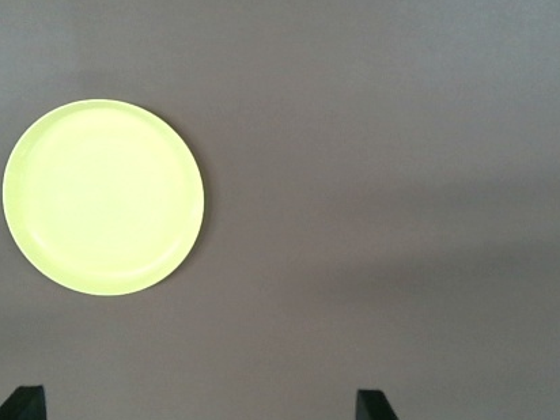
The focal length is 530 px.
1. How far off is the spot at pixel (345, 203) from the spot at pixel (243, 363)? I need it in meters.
Approximately 0.195 m
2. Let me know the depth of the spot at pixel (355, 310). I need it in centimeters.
Approximately 54.2 cm
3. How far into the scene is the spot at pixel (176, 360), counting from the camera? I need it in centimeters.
Approximately 53.4 cm
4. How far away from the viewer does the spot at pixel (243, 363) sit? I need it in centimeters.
Approximately 54.2 cm
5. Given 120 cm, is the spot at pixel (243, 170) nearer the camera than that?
Yep
